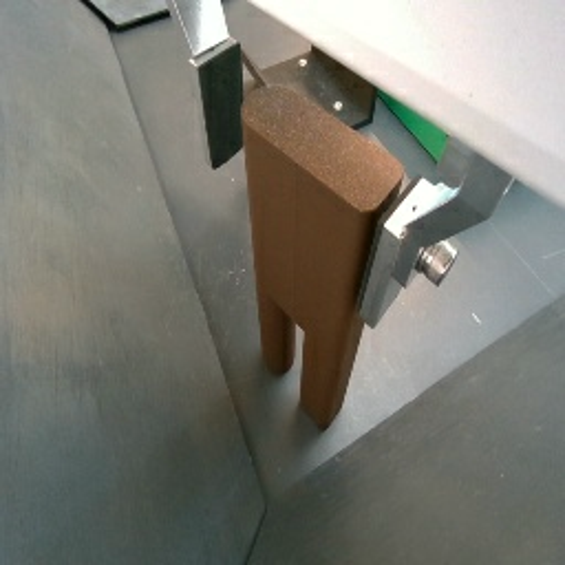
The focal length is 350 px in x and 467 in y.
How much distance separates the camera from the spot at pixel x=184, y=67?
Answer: 43 centimetres
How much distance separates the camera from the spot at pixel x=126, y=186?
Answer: 28 centimetres
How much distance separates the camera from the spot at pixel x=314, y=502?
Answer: 18 centimetres
